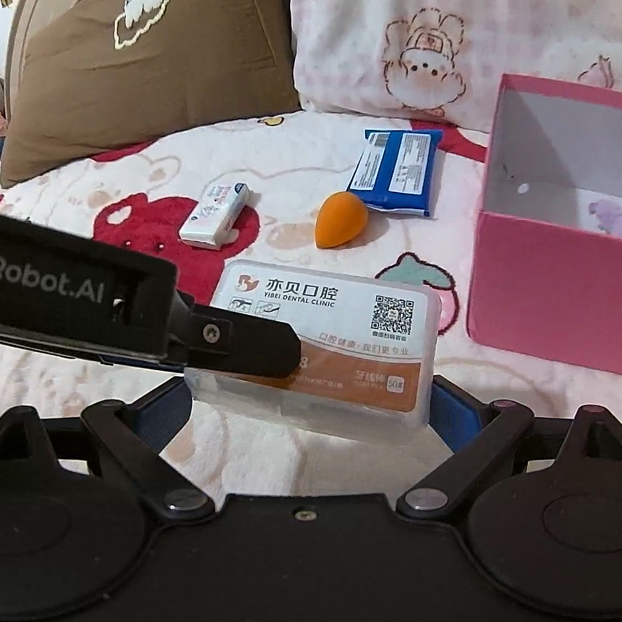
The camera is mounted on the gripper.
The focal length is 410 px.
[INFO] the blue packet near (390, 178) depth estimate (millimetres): 355
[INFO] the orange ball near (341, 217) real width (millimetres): 43
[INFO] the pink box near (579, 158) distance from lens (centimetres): 29.4
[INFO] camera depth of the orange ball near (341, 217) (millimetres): 326
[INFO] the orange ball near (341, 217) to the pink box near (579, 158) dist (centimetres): 23.1
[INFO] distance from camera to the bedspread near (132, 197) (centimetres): 47.2
